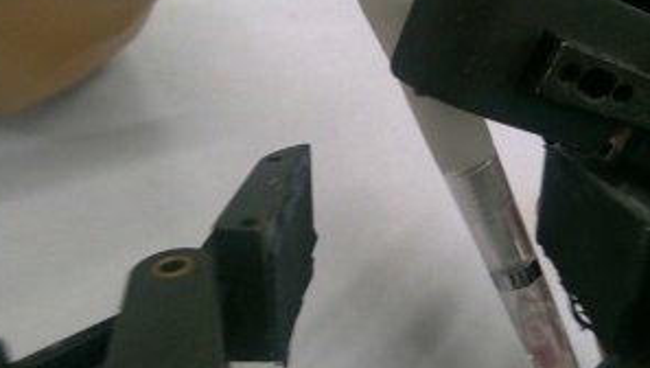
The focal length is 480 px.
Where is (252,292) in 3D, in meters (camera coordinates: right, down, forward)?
(-0.010, 0.016, 0.073)

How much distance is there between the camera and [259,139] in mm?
180

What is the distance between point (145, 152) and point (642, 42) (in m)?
0.130

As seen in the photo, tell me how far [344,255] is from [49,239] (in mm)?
97

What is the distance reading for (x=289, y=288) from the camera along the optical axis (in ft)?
0.264

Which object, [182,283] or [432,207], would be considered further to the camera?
[432,207]

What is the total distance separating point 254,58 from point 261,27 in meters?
0.021

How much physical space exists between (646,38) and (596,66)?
11mm

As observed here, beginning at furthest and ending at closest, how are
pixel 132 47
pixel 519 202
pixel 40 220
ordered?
pixel 519 202 → pixel 132 47 → pixel 40 220

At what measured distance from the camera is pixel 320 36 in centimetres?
24.0

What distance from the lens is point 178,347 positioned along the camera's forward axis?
0.181 feet

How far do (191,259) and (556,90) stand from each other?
59mm

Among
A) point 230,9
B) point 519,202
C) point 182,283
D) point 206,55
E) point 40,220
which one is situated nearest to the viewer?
point 182,283

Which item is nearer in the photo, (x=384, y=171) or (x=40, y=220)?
(x=40, y=220)

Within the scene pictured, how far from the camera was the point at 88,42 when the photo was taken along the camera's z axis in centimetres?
11.0

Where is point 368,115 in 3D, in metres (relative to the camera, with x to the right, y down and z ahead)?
(0.022, -0.035, 0.238)

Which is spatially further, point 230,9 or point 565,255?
point 230,9

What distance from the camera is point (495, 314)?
23.3cm

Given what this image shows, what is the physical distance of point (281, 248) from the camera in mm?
75

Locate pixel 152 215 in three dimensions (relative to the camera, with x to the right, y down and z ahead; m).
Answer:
(-0.048, 0.009, 0.140)

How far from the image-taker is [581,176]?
0.250 feet

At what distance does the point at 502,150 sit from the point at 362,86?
0.143 meters

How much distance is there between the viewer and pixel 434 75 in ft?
0.229
